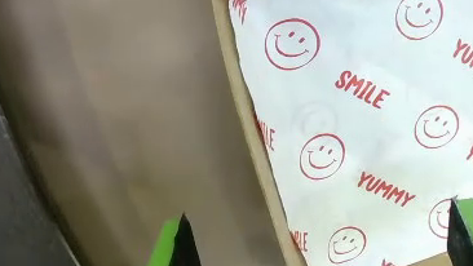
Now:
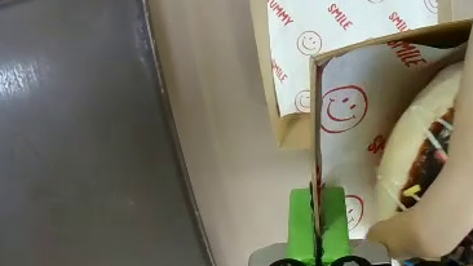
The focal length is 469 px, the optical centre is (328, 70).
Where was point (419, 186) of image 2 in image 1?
out of view
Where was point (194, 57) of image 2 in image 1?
out of view
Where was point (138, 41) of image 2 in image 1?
out of view
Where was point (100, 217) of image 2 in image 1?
out of view
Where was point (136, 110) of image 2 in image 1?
out of view
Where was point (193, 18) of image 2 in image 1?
out of view
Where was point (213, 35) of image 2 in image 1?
out of view
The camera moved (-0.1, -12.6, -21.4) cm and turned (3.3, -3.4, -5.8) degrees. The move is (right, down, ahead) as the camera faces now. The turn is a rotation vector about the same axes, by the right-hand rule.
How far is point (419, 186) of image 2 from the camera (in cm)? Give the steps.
In image 1: out of view, so can't triangulate
Depth by eye ≈ 15.2 cm
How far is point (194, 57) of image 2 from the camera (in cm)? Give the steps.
In image 1: out of view, so can't triangulate
Depth by eye ≈ 33.7 cm
